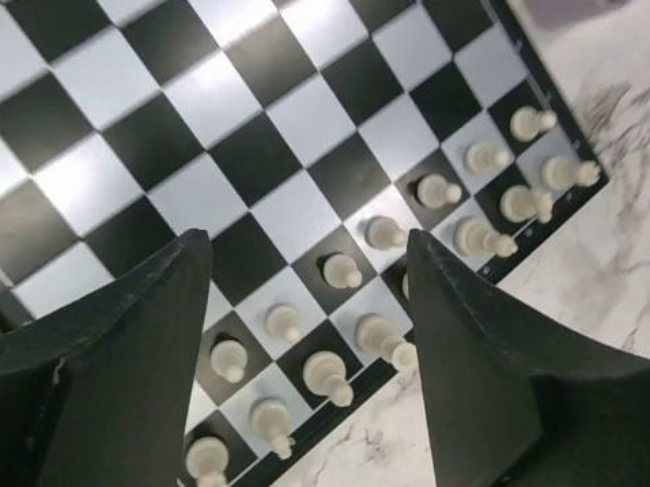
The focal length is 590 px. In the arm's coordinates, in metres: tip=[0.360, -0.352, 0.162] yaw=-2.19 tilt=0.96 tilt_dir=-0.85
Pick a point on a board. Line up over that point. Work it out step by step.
Board: pixel (176, 34)
Where the gripper would land: (232, 222)
Gap right in the image ≈ -0.025 m
Gap up in the image ≈ 0.082 m
Image right, in the arm's axes = (cos(yaw), sin(yaw)) = (cos(-2.19), sin(-2.19)) = (-0.580, -0.814)
Image up, in the arm's axes = (-sin(yaw), cos(yaw)) = (0.814, -0.580)
Move = gap right × image right + gap up × image up = -0.025 × (-0.580, -0.814) + 0.082 × (0.814, -0.580) = (0.081, -0.027) m
Goal = tip + move = (0.360, -0.352) + (0.081, -0.027) = (0.441, -0.379) m
Length of the move = √(0.081² + (-0.027)²) = 0.085 m
Lined up already (within 0.02 m)? 0.085 ≥ 0.02, so no
